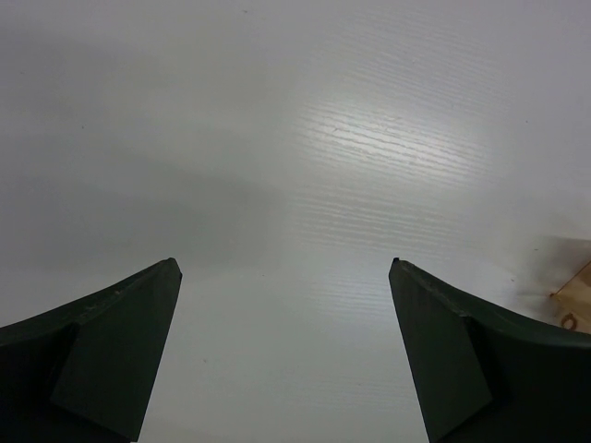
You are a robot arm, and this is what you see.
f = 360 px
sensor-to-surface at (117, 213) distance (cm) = 24.6
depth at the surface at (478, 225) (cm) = 29.5
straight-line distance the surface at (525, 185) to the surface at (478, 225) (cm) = 5.0
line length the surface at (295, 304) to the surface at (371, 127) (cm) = 14.6
